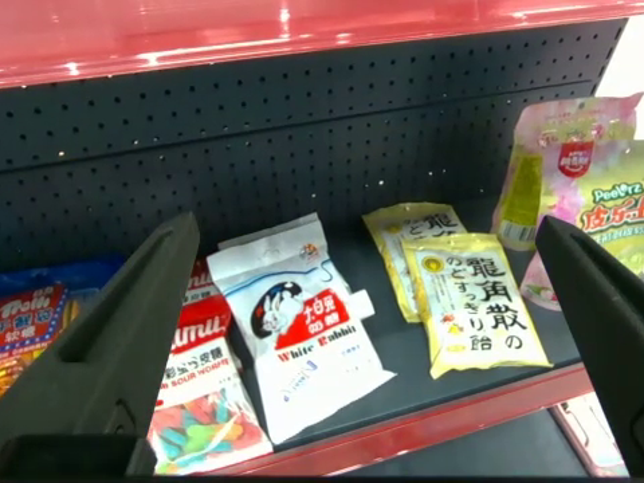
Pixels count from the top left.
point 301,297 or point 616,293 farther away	point 301,297
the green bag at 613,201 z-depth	44.2 centimetres
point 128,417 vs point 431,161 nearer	point 128,417
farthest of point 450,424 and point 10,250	point 10,250
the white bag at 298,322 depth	47.0 centimetres
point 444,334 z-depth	47.4 centimetres
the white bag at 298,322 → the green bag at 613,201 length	35.3 centimetres
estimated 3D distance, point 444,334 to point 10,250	51.4 centimetres
